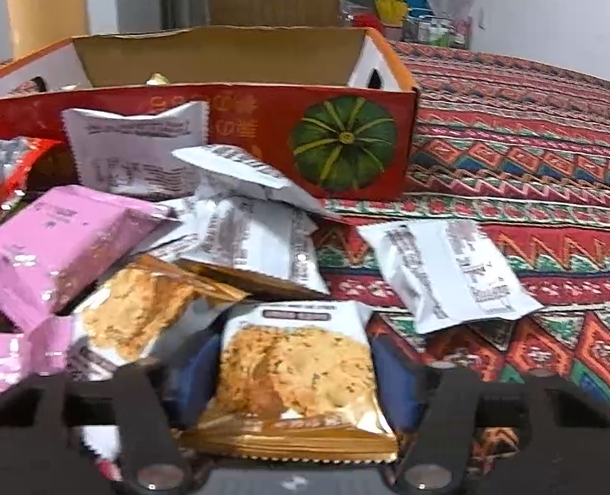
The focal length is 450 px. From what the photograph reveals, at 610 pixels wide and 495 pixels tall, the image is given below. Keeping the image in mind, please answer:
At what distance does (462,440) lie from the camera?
0.213 ft

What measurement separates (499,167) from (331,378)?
26.3cm

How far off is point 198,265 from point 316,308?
48 millimetres

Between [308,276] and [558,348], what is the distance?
0.373ft

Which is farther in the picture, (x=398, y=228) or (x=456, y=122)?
(x=456, y=122)

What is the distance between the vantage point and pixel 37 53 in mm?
350

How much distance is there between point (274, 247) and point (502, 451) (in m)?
0.117

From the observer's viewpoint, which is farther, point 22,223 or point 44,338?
point 22,223

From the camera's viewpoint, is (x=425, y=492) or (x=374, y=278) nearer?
(x=425, y=492)

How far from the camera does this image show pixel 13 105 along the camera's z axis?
228 mm

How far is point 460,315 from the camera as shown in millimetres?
176

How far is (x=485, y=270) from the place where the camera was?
19.2 cm

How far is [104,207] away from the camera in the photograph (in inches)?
7.58

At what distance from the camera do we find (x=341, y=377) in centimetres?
11.7

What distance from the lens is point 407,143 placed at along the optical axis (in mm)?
245

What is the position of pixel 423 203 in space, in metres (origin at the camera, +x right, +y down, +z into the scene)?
(0.072, -0.026, 0.268)

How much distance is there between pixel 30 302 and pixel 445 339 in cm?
16.6

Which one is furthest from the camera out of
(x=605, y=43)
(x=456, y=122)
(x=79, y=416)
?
(x=605, y=43)

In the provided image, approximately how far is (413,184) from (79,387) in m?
0.247

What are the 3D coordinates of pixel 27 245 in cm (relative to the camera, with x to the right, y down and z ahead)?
(-11.9, 0.0, 17.0)

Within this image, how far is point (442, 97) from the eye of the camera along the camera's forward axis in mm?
458

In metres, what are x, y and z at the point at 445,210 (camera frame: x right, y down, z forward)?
(0.084, -0.022, 0.263)

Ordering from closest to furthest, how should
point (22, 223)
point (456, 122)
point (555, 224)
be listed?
point (22, 223), point (555, 224), point (456, 122)
